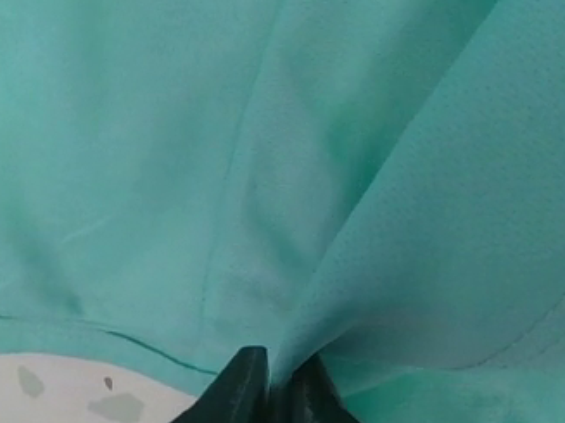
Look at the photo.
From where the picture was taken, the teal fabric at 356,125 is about 158 mm away.
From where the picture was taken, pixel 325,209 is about 168 mm away.
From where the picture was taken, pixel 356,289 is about 133 mm away.
